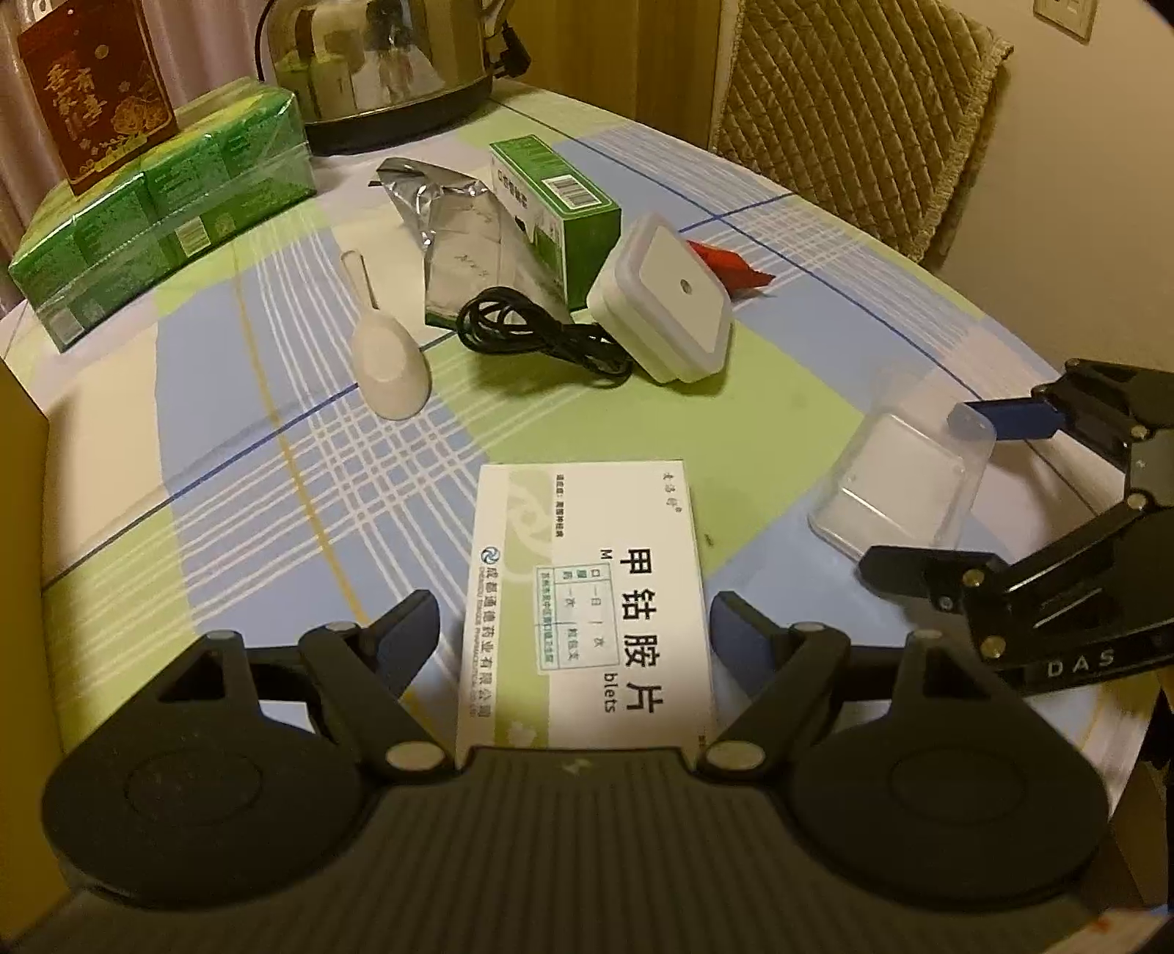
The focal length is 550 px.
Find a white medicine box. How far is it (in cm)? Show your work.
Location: (588, 595)
Edges: (466, 612), (705, 611)
Span in pixels = √((705 - 466)² + (612 - 611)²) = 239 px
Physical span ≈ 6.7 cm
Distance = focal length × physical span / span in pixels = 550 × 6.7 / 239 = 15.4 cm
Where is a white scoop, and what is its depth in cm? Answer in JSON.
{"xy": [386, 360], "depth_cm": 23.9}
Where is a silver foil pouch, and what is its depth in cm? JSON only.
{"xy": [463, 243], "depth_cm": 22.6}
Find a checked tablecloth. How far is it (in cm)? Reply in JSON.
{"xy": [243, 470], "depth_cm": 22.3}
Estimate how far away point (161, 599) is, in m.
0.184
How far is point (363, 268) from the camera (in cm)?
31.1
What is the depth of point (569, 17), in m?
0.580
